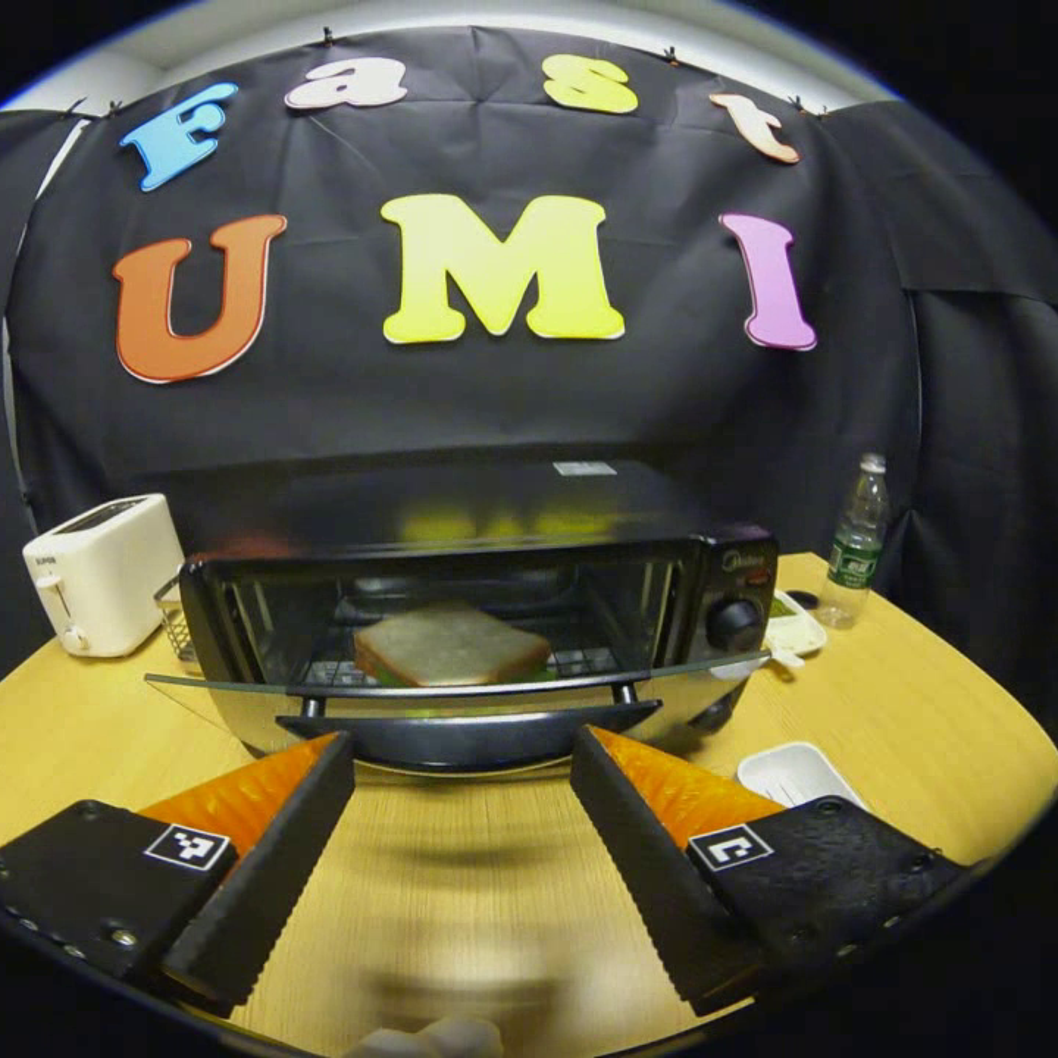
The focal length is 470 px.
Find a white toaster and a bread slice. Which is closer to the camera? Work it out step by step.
White toaster: at (106, 573), depth ≈ 37.1 cm
Bread slice: at (448, 645), depth ≈ 30.1 cm
Depths: 30.1 < 37.1
Answer: bread slice
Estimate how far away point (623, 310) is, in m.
0.538
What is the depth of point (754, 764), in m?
0.220
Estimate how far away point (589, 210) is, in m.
0.494
